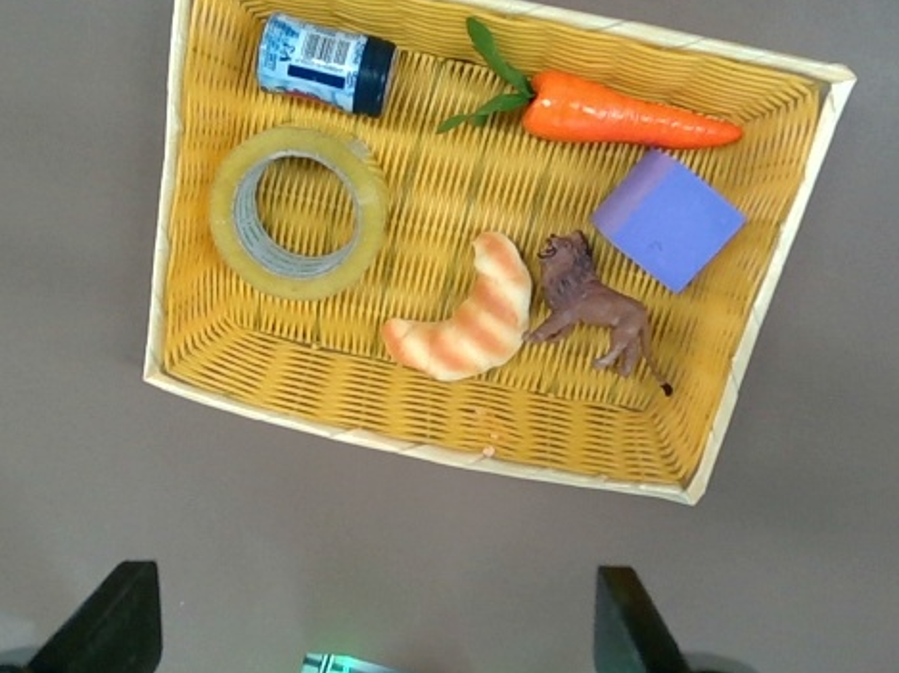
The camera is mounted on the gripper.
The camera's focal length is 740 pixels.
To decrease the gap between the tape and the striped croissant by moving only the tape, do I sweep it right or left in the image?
right
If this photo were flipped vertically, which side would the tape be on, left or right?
left
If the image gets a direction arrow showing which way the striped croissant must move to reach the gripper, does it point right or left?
left
